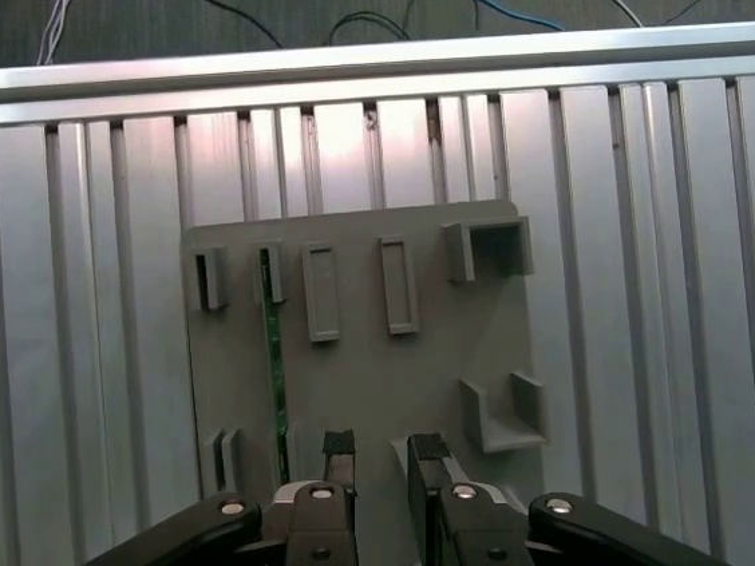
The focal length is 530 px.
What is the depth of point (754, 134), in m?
0.344
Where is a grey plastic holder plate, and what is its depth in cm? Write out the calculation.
Pixel: (402, 301)
Edges: (196, 404), (530, 375)
Size in pixels = sqrt((530 - 196)**2 + (404 - 375)**2) = 335 px
True size ~ 20.4 cm
Distance = focal length * true size / size in pixels = 530 * 20.4 / 335 = 32.3 cm
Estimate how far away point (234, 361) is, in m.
0.320
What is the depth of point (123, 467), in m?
0.322
